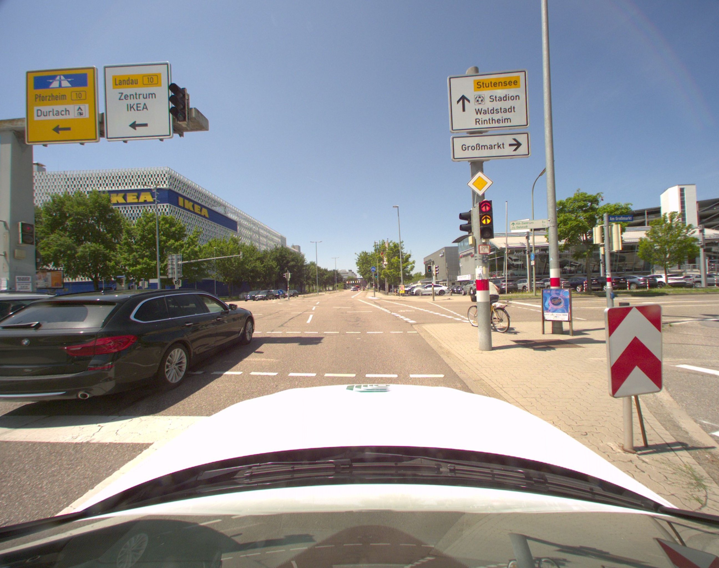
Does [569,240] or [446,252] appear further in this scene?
[446,252]

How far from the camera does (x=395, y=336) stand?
7.69m

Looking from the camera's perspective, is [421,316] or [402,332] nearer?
[402,332]

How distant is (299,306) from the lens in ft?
66.6

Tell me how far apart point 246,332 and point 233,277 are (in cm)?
5456

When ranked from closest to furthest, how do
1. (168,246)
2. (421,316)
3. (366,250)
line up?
1. (421,316)
2. (168,246)
3. (366,250)

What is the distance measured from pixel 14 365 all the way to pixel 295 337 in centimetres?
523

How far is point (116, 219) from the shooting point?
4577 centimetres

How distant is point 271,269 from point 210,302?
2565 inches

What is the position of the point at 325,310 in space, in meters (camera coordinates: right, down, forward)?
(-2.36, 1.66, 16.36)

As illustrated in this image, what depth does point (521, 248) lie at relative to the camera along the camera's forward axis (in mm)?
41878

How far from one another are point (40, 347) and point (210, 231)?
84.0 meters

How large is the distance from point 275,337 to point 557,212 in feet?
79.0

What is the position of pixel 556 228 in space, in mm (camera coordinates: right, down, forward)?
(14388, -4015, 20210)

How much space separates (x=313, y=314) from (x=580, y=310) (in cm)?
1269

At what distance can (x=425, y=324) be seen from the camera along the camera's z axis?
9722 mm

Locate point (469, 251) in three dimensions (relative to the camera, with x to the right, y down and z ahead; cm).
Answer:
(2229, -639, 5731)

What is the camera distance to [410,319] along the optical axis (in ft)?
37.2

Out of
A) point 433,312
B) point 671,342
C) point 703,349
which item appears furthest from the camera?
point 433,312

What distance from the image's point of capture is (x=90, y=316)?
10.3ft

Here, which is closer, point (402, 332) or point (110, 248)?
point (402, 332)

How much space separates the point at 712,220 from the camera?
77513mm

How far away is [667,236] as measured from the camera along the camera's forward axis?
24461mm
